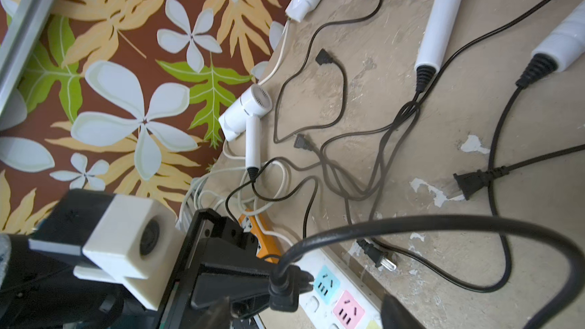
Input: Along the approach axis only, how far from the fingertips to the black plug at (472,181)? (Unit: mm) Just the number.
Output: 159
Input: Quick one: lateral offset from the jaws to the black plug at (472,181)? (Unit: mm)
Output: 180 right
Input: Do I correct left or right to get aligned with the white power strip?
Output: right
Input: Along the gripper's pointing direction, would the white power strip lie beyond a 60 millimetres advance?
Output: Yes
